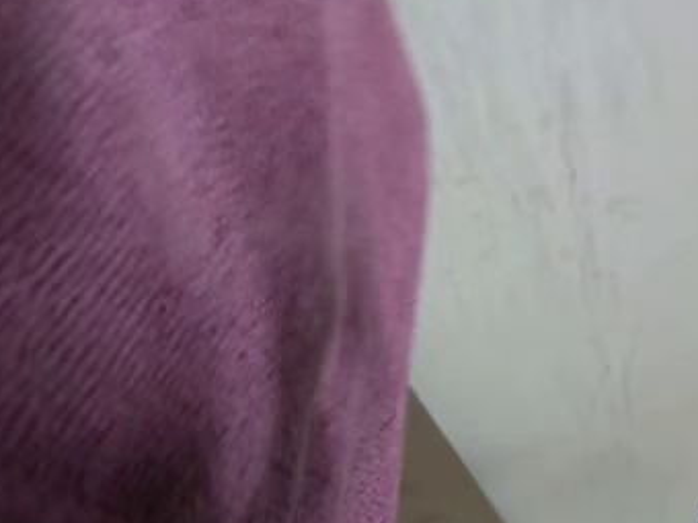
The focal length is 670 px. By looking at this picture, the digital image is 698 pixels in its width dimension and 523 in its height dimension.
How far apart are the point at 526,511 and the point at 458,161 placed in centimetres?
59.6

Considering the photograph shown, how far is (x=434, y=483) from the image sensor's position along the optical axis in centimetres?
55.7

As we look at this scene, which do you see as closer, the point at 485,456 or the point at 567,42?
the point at 567,42

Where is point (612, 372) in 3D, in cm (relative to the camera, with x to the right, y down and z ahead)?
(20.4, 8.6, 50.3)

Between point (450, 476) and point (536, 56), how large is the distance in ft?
1.395

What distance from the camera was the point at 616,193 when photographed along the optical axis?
0.356m

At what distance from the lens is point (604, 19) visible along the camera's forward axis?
0.909 ft

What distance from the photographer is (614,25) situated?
278 millimetres

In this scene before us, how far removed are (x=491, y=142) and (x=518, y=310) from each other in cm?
15.5

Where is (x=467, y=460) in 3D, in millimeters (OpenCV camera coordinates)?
(123, 207, 681)

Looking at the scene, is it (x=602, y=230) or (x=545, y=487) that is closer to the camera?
(x=602, y=230)

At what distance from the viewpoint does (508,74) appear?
305 mm

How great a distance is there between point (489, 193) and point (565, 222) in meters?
0.050

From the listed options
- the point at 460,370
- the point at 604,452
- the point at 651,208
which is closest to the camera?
the point at 651,208

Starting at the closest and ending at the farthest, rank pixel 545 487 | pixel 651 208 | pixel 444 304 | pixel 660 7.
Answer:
pixel 660 7
pixel 651 208
pixel 444 304
pixel 545 487

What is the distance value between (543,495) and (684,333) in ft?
1.204

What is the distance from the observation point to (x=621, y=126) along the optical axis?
0.320m

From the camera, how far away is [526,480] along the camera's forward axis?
2.338 feet

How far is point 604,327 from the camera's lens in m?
0.456

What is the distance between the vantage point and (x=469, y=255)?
0.411 meters

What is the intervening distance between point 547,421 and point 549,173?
30.8 centimetres

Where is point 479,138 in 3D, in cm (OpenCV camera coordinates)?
(6.6, -6.2, 33.6)

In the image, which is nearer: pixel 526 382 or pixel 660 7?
pixel 660 7
